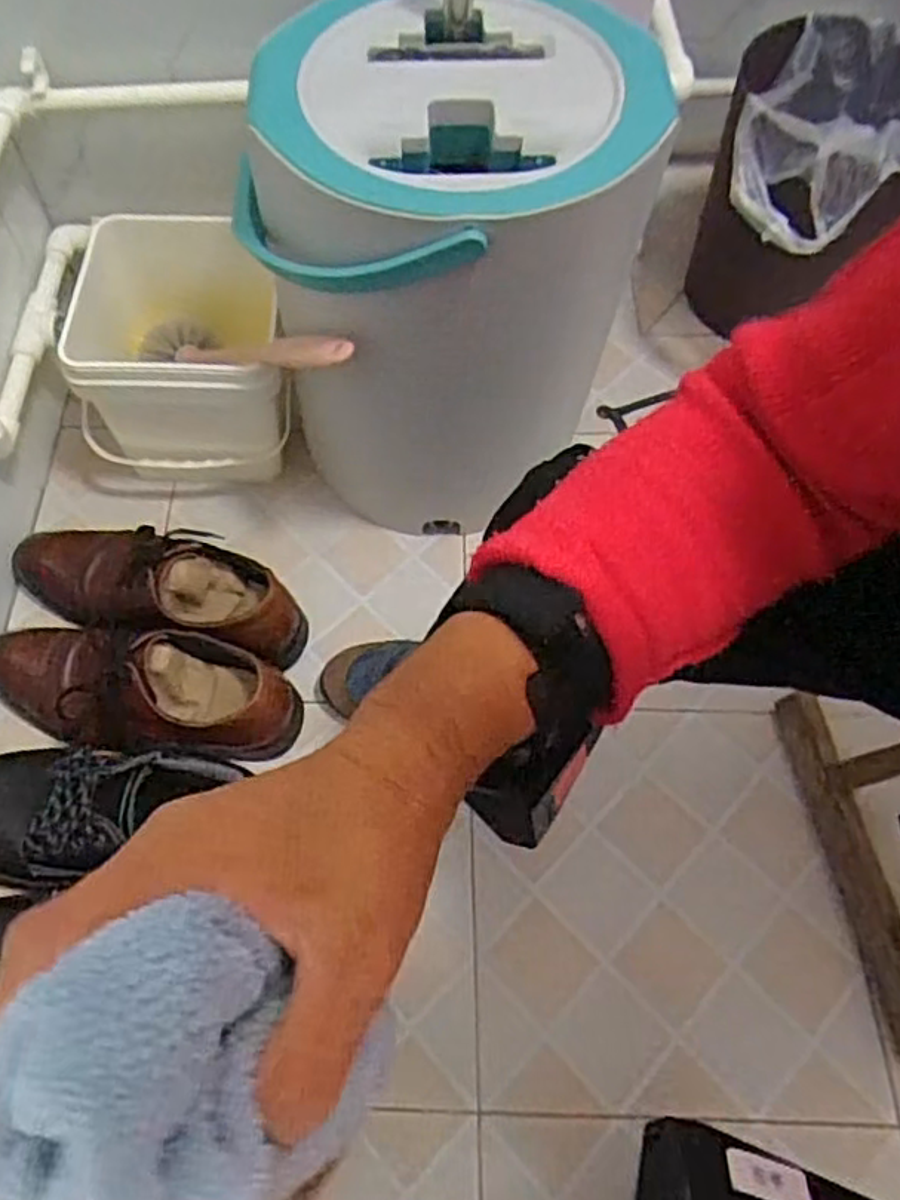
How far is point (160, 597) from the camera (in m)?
0.754
